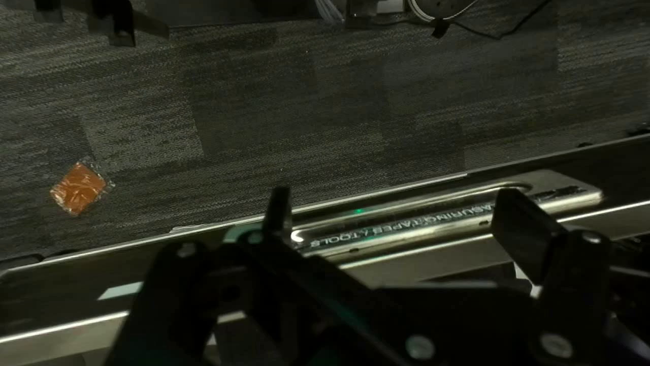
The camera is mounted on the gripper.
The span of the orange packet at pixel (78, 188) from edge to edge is 10.0 centimeters.
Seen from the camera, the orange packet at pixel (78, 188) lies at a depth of 101.3 centimeters.
